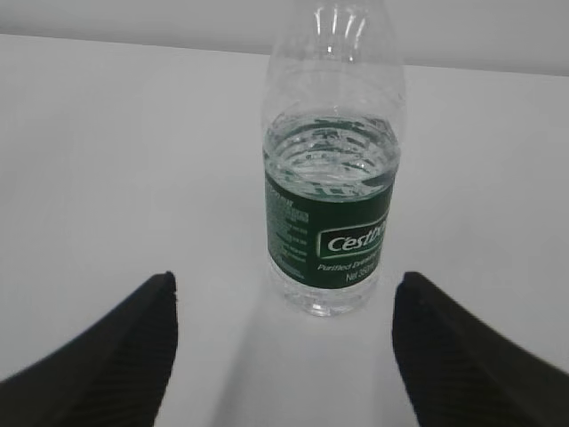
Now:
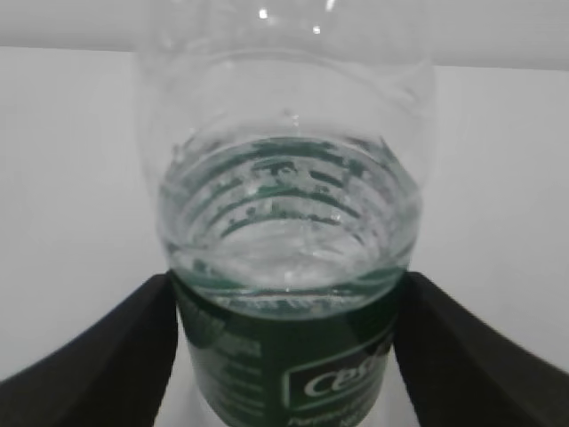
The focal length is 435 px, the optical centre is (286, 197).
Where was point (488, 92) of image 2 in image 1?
[486, 91]
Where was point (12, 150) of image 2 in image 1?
[121, 123]
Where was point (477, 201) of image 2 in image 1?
[463, 172]
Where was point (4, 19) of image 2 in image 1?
[94, 17]
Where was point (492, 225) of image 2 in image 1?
[471, 188]
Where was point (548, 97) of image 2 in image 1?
[533, 97]
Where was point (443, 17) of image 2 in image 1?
[454, 28]
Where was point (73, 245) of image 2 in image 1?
[176, 189]
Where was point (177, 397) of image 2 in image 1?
[255, 275]
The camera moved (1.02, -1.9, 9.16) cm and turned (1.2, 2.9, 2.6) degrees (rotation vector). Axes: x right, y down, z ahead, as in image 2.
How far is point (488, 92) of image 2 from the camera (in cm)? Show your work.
Match in image 1: (486, 91)
Lens distortion: small
Without the rotation = (486, 91) rotated by (-1.2, -2.9, -2.6) degrees = (454, 95)
Shift in x = 454 - 488 = -34 px
Pixels from centre = 454 - 286 = 168 px
Depth = (focal length * move right - pixels from centre * move ahead) / shift = (435 * 1.02 - 168 * 9.16) / (-34) = (443.7 - 1538.88) / (-34) = -1095.18 / (-34) = 32.2 cm
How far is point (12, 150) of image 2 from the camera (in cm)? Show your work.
Match in image 1: (121, 123)
Lens distortion: small
Without the rotation = (121, 123) rotated by (-1.2, -2.9, -2.6) degrees = (93, 139)
Shift in x = 93 - 12 = 81 px
Pixels from centre = 93 - 286 = -193 px
Depth = (focal length * move right - pixels from centre * move ahead) / shift = (435 * 1.02 - (-193) * 9.16) / 81 = (443.7 - (-1767.88)) / 81 = 2211.58 / 81 = 27.3 cm
